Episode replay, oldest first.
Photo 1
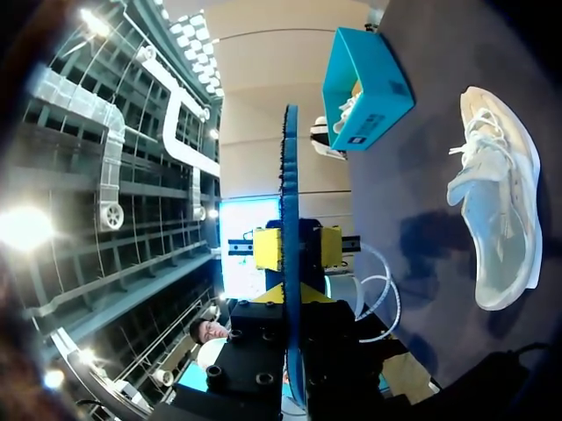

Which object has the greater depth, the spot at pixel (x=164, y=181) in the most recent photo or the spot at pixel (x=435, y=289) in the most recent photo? the spot at pixel (x=164, y=181) in the most recent photo
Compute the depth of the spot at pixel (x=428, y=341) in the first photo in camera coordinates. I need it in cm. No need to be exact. around 27cm
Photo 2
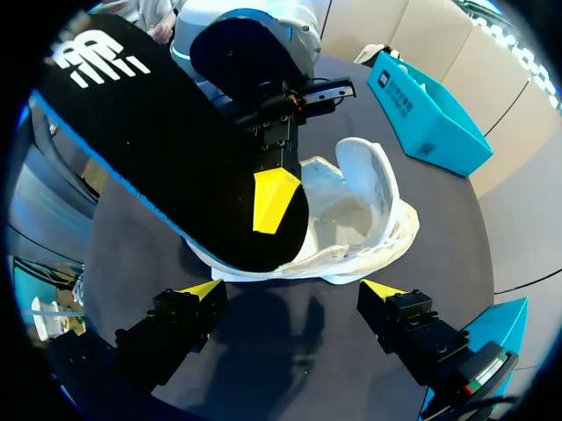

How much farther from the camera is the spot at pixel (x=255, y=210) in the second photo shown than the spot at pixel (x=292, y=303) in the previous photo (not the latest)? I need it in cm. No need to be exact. 2cm
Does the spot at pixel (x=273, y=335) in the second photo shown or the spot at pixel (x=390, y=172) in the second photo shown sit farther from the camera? the spot at pixel (x=273, y=335) in the second photo shown
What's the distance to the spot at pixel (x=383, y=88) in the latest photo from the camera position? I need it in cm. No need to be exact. around 40cm
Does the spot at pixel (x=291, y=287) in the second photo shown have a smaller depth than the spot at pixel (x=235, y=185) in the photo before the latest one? yes
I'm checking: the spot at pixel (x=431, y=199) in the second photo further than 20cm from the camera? yes
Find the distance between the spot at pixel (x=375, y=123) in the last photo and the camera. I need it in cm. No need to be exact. around 38cm
